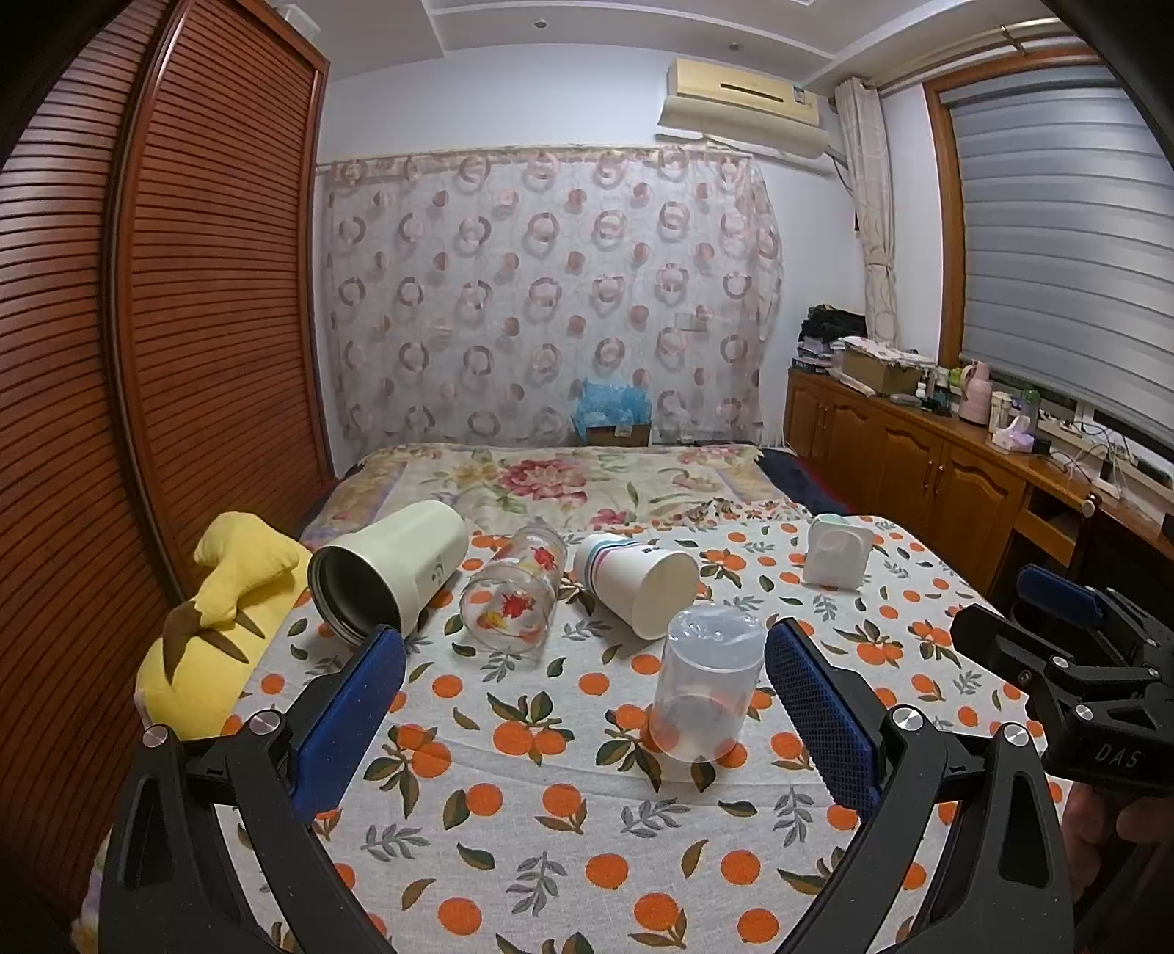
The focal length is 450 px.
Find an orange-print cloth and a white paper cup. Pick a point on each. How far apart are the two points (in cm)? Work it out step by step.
Orange-print cloth: pixel (511, 809), depth: about 20.0 cm
White paper cup: pixel (646, 584), depth: about 30.6 cm
Offset in the image plane: about 13.6 cm
Depth offset = 30.6 - 20.0 = 10.6 cm
Straight-line distance = sqrt(offset in the image plane^2 + depth offset^2) = sqrt(13.6^2 + 10.6^2) = 17.2 cm
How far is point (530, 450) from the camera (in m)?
1.562
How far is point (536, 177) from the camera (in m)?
1.740
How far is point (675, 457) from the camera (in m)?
1.537
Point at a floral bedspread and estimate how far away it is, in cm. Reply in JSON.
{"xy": [580, 488], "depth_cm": 127.8}
